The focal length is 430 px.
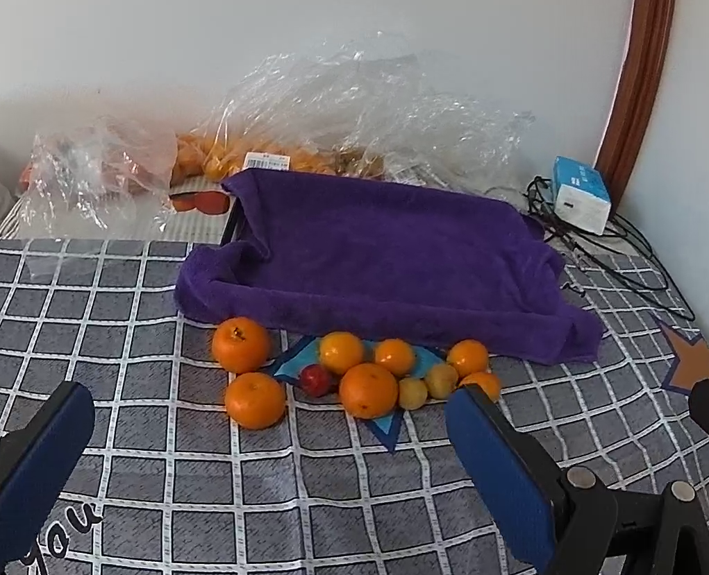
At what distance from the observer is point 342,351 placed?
0.309m

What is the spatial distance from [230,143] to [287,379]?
331mm

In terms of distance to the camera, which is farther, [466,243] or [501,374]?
[466,243]

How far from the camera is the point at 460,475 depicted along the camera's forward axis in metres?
0.269

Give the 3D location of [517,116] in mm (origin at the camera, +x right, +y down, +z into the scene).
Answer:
(225, -218, 506)

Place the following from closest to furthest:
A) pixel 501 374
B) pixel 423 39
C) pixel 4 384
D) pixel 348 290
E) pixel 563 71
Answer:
pixel 4 384, pixel 501 374, pixel 348 290, pixel 423 39, pixel 563 71

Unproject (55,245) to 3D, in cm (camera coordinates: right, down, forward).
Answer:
(-28.8, -3.9, 34.0)

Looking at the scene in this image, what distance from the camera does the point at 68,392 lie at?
8.3 cm

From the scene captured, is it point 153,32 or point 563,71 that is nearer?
point 153,32

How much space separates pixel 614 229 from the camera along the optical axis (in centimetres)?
63.1

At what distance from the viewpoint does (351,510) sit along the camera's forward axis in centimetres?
24.2

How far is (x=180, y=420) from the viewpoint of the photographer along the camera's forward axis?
0.259 metres

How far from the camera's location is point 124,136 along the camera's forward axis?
0.422m

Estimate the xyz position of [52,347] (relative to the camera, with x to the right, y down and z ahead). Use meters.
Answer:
(-0.235, 0.052, 0.274)

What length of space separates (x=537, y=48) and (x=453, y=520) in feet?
2.138

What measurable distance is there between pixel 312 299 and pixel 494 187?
391 millimetres

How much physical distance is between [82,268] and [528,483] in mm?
391

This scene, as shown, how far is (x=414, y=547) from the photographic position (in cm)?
22.9

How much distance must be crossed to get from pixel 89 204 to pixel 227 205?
158 millimetres

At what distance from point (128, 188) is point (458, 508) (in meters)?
0.417

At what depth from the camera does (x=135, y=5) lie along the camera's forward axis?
412 mm

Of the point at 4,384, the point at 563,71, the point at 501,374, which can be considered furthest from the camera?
the point at 563,71

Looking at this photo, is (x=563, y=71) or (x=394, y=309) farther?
(x=563, y=71)
